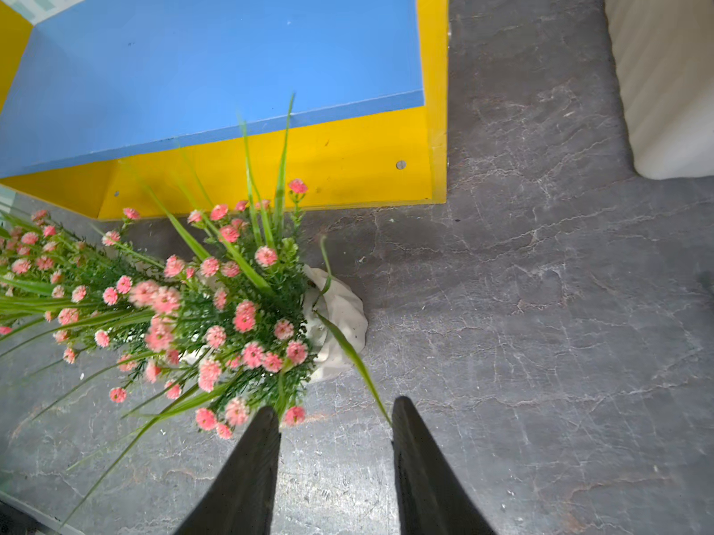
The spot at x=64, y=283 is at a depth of 20 cm.
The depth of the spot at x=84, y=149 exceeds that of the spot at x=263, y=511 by 17 cm.
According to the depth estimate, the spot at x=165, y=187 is 39 cm from the camera.
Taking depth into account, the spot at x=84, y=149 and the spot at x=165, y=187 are 15 cm apart.
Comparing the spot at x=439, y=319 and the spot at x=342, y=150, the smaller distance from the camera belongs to the spot at x=439, y=319.
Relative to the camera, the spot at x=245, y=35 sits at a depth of 22 cm.
